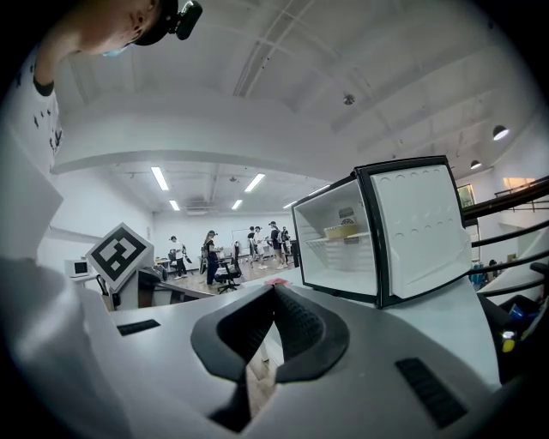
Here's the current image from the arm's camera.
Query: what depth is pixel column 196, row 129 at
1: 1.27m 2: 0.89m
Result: 1
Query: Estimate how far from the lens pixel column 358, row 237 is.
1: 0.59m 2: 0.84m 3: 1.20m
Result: 1
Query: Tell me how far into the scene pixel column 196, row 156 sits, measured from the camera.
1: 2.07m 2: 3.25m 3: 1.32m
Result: 3
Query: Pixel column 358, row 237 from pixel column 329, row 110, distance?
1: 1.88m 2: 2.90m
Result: 2
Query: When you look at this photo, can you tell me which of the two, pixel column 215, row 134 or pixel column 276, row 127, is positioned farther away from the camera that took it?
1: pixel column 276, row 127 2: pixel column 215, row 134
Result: 1
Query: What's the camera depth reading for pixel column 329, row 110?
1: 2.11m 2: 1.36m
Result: 1
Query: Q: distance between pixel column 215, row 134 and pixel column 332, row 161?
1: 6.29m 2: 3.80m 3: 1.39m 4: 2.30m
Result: 4
